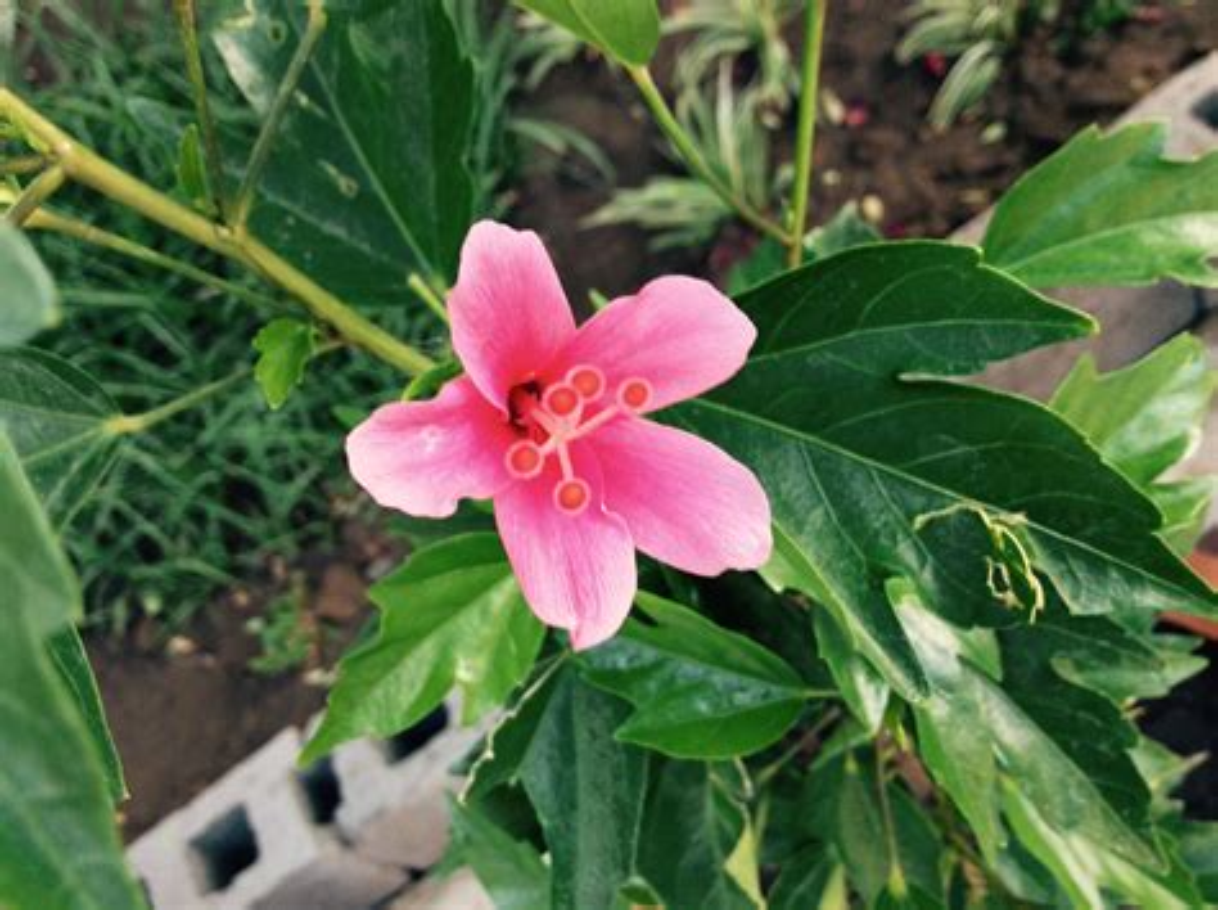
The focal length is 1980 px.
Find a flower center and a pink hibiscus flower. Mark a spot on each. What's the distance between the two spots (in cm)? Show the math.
Flower center: pixel (566, 428), depth ~ 43.4 cm
Pink hibiscus flower: pixel (574, 433), depth ~ 43.3 cm
Offset in the image plane ~ 0.2 cm
Depth offset = 43.4 - 43.3 = 0.1 cm
Total distance = sqrt(offset in the image plane**2 + depth offset**2) = sqrt(0.2**2 + 0.1**2) = 0.2 cm
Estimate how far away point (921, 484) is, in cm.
45.5
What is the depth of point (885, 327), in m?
0.45
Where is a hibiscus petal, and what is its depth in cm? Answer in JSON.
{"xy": [569, 556], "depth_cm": 43.0}
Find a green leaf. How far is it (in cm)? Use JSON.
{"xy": [1029, 744], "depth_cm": 52.8}
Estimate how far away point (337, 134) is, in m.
0.54
